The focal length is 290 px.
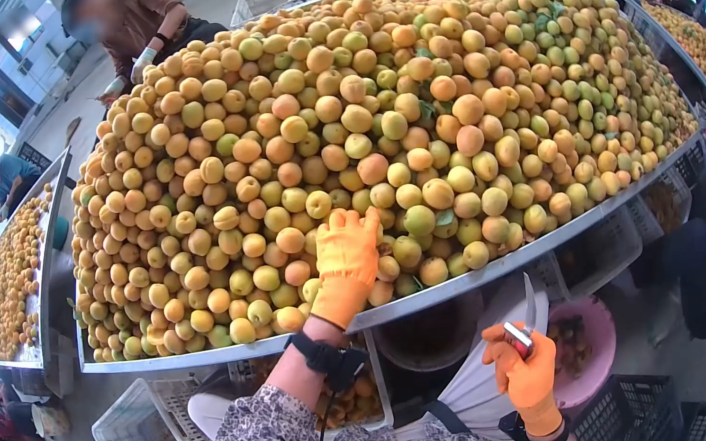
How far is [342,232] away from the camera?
38.6 centimetres

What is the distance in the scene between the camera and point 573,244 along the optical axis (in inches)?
28.28

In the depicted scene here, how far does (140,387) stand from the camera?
58.0 centimetres

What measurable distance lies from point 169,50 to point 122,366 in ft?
3.797

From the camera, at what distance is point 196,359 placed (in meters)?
0.424

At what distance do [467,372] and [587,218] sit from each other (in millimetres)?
347

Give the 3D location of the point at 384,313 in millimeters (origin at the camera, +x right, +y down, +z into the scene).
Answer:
(49, 141, 425)

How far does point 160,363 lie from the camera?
16.61 inches

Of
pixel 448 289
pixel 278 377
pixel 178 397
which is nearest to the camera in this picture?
pixel 278 377

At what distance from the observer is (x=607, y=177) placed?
1.346ft

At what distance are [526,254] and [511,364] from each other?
0.230 m

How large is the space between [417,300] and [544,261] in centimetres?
43.5

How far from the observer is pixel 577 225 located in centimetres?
39.2

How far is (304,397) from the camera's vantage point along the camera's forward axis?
0.997 feet

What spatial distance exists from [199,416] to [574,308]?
1.011m

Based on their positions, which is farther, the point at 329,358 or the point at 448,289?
the point at 448,289

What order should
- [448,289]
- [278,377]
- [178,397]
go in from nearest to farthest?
[278,377]
[448,289]
[178,397]

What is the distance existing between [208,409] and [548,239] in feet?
2.254

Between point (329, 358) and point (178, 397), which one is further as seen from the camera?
point (178, 397)

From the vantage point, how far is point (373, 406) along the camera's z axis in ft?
1.911

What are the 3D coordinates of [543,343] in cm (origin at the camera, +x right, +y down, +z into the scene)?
(20.1, 12.8, 23.6)

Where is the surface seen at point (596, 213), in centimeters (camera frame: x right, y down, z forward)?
(45.5, -1.1, 39.7)
